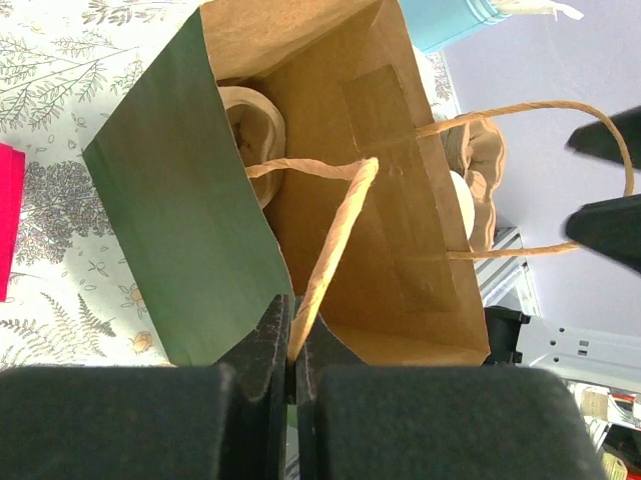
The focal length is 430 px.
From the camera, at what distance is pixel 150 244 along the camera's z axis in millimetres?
291

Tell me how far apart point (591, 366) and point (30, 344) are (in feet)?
1.745

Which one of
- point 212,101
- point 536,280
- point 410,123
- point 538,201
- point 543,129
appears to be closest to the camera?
point 212,101

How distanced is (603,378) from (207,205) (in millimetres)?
449

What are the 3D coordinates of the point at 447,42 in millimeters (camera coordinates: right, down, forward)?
(168, -264, 583)

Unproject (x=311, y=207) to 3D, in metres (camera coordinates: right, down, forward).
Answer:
(-0.007, -0.025, 0.328)

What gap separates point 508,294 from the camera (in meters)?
0.789

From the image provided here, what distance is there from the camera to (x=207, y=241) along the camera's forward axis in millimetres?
217

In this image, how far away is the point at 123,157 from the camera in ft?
0.860

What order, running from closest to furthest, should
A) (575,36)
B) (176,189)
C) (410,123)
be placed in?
(176,189), (410,123), (575,36)

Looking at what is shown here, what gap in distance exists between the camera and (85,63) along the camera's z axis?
14.69 inches

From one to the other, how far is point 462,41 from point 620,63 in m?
0.241

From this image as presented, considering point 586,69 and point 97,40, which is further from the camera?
point 586,69

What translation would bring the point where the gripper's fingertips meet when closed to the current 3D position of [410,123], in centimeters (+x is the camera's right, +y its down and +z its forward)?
(5.9, -8.6, 9.5)

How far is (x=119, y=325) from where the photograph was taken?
1.240ft

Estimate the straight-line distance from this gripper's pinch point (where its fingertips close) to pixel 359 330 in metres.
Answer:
0.179

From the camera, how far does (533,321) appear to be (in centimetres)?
51.2

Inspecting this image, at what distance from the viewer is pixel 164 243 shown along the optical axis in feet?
0.872

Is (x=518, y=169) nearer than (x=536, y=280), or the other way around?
(x=518, y=169)

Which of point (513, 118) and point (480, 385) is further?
point (513, 118)

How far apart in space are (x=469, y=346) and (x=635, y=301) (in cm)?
64.0

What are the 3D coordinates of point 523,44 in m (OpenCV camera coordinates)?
(0.320, -0.310, 0.693)

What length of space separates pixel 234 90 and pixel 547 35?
59.3 cm

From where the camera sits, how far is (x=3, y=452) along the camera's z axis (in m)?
0.029

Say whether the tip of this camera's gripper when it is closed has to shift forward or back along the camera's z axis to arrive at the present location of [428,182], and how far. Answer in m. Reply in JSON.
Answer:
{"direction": "forward", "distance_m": 0.103}

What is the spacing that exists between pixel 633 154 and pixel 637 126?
16 millimetres

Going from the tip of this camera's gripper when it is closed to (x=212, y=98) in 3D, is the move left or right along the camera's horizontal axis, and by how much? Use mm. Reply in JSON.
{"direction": "left", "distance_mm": 33}
